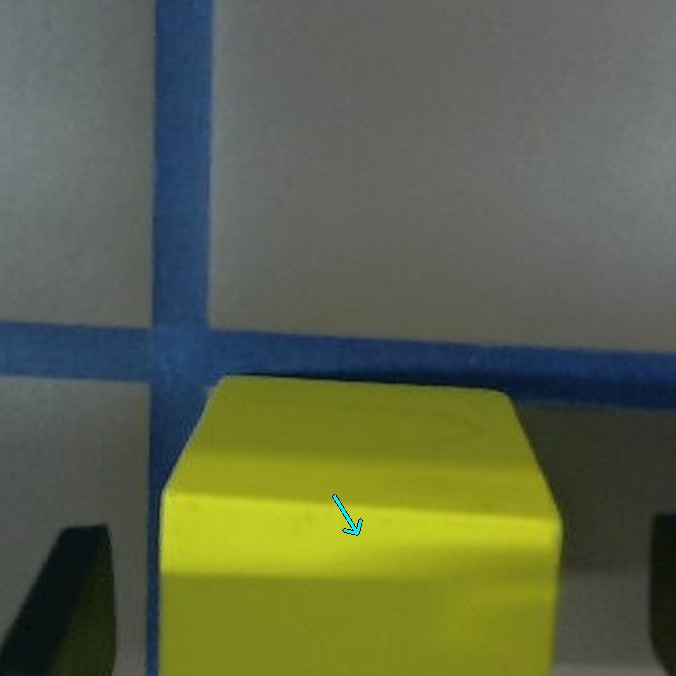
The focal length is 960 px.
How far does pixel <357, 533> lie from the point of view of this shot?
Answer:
0.116 m
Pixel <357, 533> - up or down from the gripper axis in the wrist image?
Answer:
up
